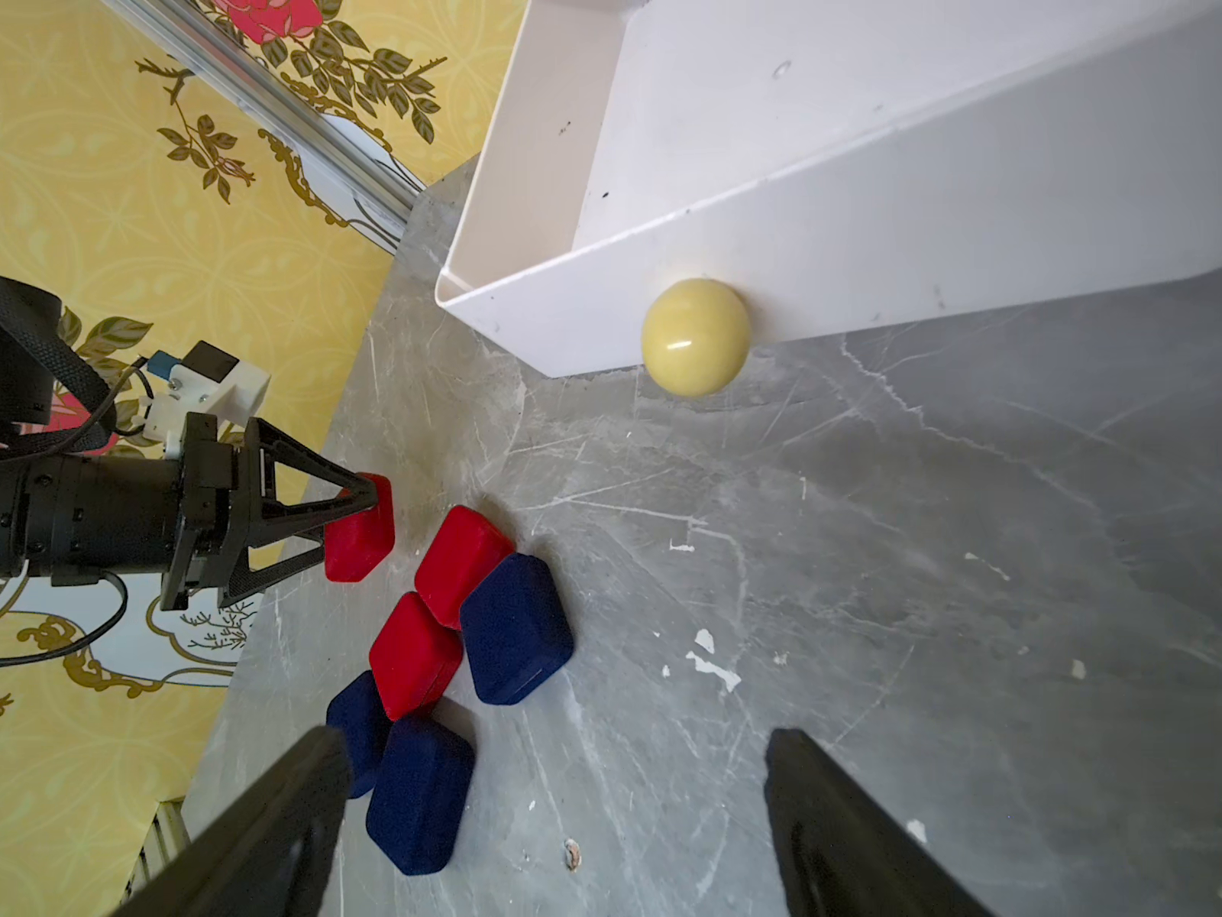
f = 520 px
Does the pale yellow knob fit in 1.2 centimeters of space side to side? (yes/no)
no

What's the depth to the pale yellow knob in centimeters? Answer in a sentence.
Its depth is about 12.9 centimeters.

